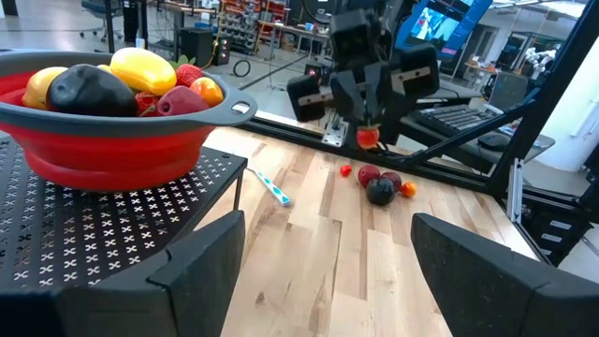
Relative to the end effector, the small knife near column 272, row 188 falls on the left.
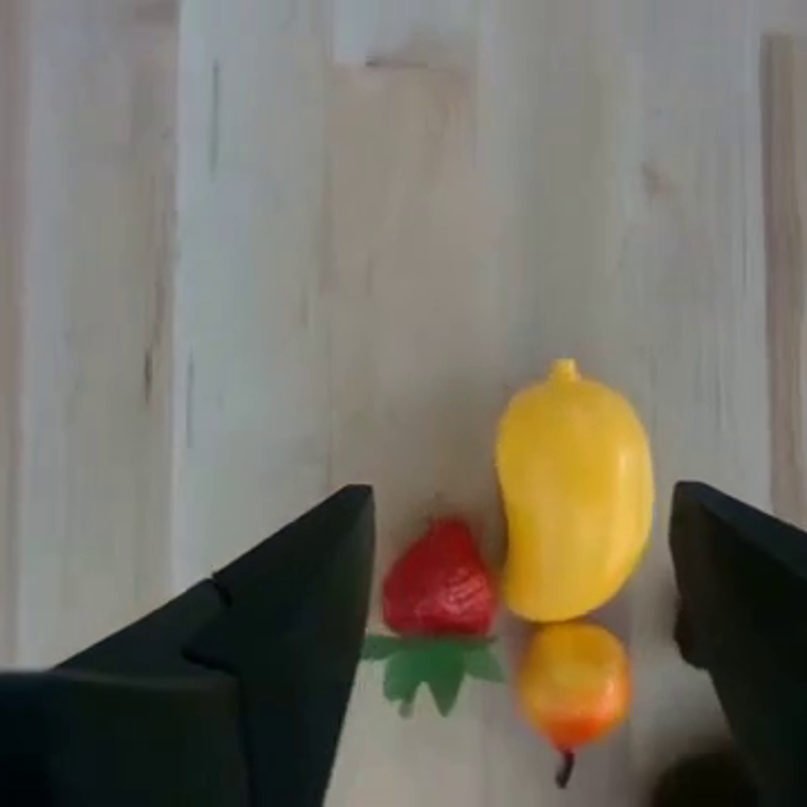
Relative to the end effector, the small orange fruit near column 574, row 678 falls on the right.
